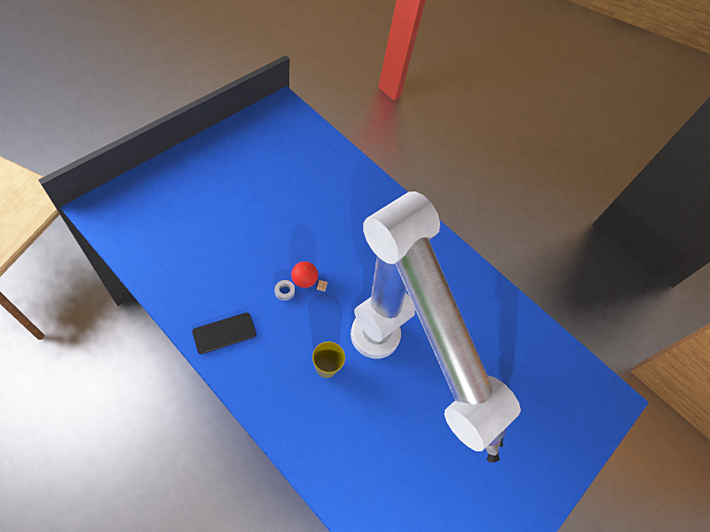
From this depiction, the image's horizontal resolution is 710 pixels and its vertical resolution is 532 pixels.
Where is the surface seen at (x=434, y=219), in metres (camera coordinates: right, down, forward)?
(0.155, -0.091, 1.017)

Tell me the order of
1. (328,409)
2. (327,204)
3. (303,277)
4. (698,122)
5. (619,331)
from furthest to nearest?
1. (619,331)
2. (698,122)
3. (327,204)
4. (303,277)
5. (328,409)

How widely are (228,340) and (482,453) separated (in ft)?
2.362

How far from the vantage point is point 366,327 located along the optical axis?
4.322 feet

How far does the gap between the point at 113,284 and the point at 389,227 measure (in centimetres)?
141.1

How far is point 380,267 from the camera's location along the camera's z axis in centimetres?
111.7

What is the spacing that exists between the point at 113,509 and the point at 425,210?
4.984 ft

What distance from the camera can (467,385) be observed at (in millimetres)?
1026

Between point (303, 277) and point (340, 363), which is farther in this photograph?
point (303, 277)

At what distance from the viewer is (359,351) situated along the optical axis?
1415mm

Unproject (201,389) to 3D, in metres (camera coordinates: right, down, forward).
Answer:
(-0.585, 0.471, 1.983)

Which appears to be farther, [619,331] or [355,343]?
[619,331]

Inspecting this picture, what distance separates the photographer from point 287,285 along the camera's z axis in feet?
4.858

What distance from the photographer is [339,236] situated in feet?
5.262

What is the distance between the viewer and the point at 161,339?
6.763 feet

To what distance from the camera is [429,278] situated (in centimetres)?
100.9

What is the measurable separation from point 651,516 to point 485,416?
143.5 cm
